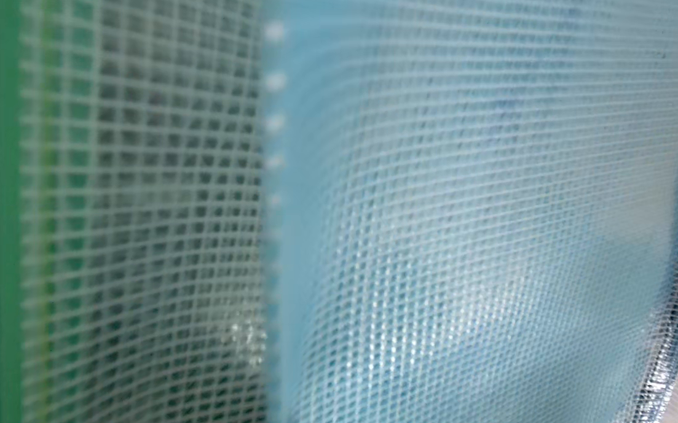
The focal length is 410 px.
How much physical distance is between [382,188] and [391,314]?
0.105ft

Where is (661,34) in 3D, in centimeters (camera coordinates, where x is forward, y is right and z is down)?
(13.1, 8.9, -4.6)

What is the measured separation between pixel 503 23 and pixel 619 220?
0.093 m

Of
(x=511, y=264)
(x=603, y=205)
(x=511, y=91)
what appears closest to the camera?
(x=511, y=91)

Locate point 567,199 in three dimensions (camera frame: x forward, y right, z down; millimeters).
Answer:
(128, 63, -3)

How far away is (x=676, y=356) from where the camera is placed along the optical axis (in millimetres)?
228

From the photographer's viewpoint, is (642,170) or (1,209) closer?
(1,209)

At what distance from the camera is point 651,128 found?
14.5cm

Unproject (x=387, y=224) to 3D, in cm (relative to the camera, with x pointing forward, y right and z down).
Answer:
(9.2, 1.0, 0.3)

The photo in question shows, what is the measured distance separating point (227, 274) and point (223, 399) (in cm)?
2.6

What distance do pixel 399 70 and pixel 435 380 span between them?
82 millimetres

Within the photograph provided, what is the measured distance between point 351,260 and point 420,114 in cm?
3.1

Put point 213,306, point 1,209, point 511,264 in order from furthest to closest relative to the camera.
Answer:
point 511,264 → point 213,306 → point 1,209

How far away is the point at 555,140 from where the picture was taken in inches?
4.53

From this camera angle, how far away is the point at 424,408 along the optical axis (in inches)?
4.80

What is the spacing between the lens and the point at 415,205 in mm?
94

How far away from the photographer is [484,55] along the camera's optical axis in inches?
3.56

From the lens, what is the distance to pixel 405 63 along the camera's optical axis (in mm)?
79

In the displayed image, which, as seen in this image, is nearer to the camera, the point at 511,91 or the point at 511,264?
the point at 511,91

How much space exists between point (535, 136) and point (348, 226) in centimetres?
5.5

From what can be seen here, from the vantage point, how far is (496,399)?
0.142m

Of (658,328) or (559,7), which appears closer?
(559,7)

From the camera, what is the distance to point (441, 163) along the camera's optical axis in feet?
0.307
